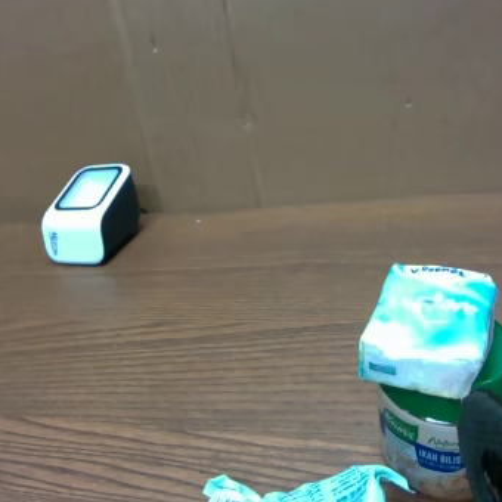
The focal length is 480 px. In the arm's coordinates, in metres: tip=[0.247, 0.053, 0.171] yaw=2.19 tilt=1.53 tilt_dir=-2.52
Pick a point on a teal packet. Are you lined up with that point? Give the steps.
Teal packet: at (363, 482)
Spot straight below the gripper: below the picture
Error right in the picture ~ 0.038 m
Error up in the picture ~ 0.070 m
Picture right, in the arm's axes = (cos(yaw), sin(yaw)) = (cos(2.19), sin(2.19)) = (-0.580, 0.814)
Picture up, in the arm's axes = (-sin(yaw), cos(yaw)) = (-0.814, -0.580)
Move = error right * picture right + error up * picture up = 0.038 * (-0.580, 0.814) + 0.070 * (-0.814, -0.580) = (-0.079, -0.010) m
Target = tip + move = (0.247, 0.053) + (-0.079, -0.010) = (0.168, 0.043) m
Distance to move = sqrt((-0.079)**2 + (-0.010)**2) = 0.080 m
Lined up (within 0.02 m)? 0.080 >= 0.02, so no
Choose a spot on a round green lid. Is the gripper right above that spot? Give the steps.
Round green lid: at (427, 406)
Spot straight below the gripper: below the picture
Error right in the picture ~ 0.071 m
Error up in the picture ~ 0.087 m
Picture right, in the arm's axes = (cos(yaw), sin(yaw)) = (cos(2.19), sin(2.19)) = (-0.580, 0.814)
Picture up, in the arm's axes = (-sin(yaw), cos(yaw)) = (-0.814, -0.580)
Move = error right * picture right + error up * picture up = 0.071 * (-0.580, 0.814) + 0.087 * (-0.814, -0.580) = (-0.112, 0.007) m
Target = tip + move = (0.247, 0.053) + (-0.112, 0.007) = (0.135, 0.060) m
Distance to move = sqrt((-0.112)**2 + 0.007**2) = 0.112 m
Lined up (within 0.02 m)? 0.112 >= 0.02, so no
